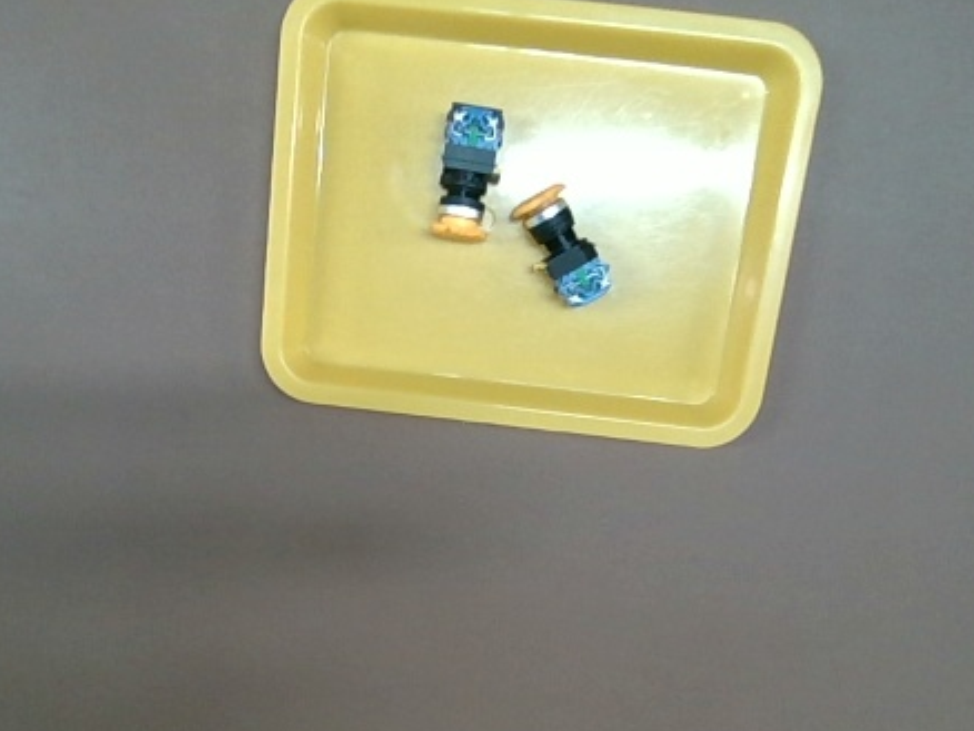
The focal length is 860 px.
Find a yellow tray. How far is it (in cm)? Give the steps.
Position in the image: (672, 118)
Endpoints: (272, 183), (789, 240)
Apparent span = sqrt((789 - 272)**2 + (240 - 183)**2) = 520 px
Physical span ~ 33.1 cm
Distance = focal length * physical span / apparent span = 860 * 33.1 / 520 = 54.7 cm
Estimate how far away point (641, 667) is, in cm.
63.7
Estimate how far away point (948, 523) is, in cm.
60.1
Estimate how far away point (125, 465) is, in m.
0.62
